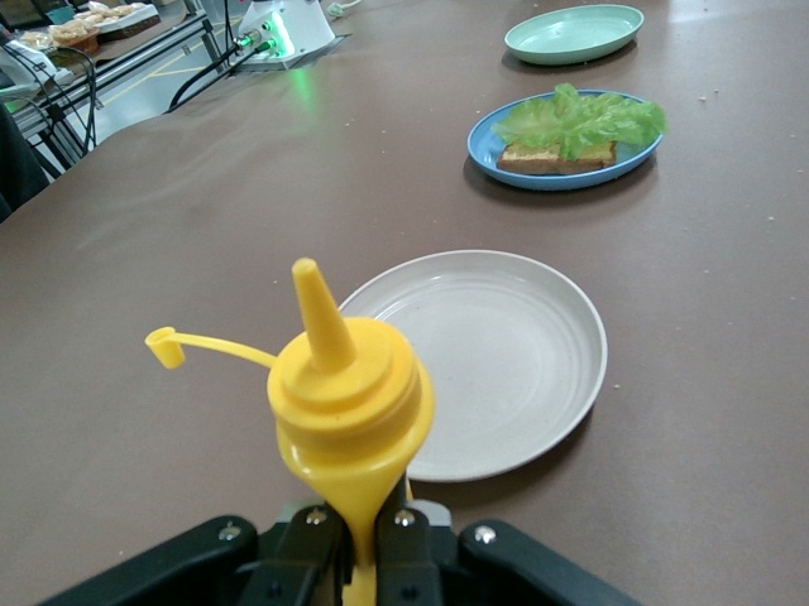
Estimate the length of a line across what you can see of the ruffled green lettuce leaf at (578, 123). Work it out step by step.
Real size ≈ 14.8 cm
Opposite edges: (512, 110), (654, 139)
Size in pixels = √((654 − 512)² + (139 − 110)²) = 145 px
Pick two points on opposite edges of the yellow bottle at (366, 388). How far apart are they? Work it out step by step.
Real size ≈ 4.2 cm
Opposite edges: (282, 453), (413, 353)
Size in pixels = √((413 − 282)² + (453 − 353)²) = 165 px
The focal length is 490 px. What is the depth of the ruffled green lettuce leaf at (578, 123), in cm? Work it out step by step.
Distance = focal length × real size ÷ size in pixels = 490 × 14.8 ÷ 145 = 50.0 cm
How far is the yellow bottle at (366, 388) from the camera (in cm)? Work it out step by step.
Distance = focal length × real size ÷ size in pixels = 490 × 4.2 ÷ 165 = 12.5 cm
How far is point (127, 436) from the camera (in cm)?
36.7
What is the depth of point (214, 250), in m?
0.537
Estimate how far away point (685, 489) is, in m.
0.258
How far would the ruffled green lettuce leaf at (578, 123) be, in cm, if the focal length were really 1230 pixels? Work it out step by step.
Distance = focal length × real size ÷ size in pixels = 1230 × 14.8 ÷ 145 = 125.5 cm
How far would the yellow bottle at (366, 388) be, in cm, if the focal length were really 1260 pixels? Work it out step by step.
Distance = focal length × real size ÷ size in pixels = 1260 × 4.2 ÷ 165 = 32.1 cm
